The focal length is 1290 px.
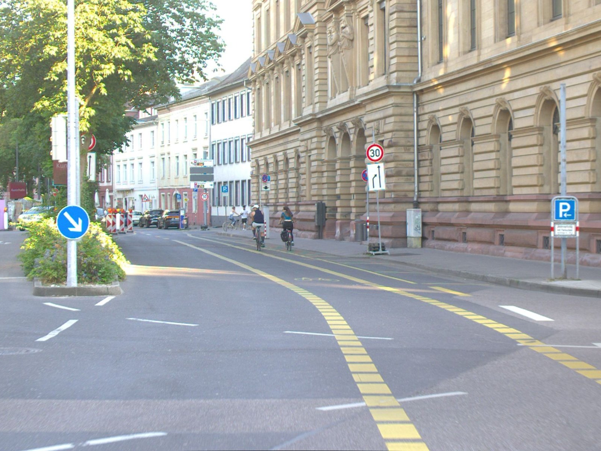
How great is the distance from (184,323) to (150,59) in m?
17.6

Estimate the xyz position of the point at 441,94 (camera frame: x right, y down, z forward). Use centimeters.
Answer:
(490, -452, 4467)

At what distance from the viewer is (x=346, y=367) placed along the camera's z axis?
41.0ft

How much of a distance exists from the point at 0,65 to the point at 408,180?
16.0m

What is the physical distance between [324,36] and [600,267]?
104 feet

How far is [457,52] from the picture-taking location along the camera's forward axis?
4323 cm

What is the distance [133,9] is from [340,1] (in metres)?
23.7

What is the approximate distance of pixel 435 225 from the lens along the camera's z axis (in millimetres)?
45193

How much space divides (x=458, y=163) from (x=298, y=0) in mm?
32455

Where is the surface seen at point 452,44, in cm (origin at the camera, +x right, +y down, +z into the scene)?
(530, -629, 4500)

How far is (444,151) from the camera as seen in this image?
4497 centimetres

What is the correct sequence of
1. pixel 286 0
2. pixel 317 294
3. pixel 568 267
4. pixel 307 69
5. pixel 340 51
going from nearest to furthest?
pixel 317 294 < pixel 568 267 < pixel 340 51 < pixel 307 69 < pixel 286 0

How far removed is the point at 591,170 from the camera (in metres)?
32.2

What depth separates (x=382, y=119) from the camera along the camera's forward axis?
49.3 m

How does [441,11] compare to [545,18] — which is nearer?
[545,18]

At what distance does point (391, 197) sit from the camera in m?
48.6

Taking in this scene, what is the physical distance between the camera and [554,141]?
34.8 metres

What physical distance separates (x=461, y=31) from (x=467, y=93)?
244cm

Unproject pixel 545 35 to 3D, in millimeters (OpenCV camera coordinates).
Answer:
(6675, -5135, 35184)

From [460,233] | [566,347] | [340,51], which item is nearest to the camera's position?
[566,347]

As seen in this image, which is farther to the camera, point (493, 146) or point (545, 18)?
point (493, 146)

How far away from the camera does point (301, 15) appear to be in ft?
234
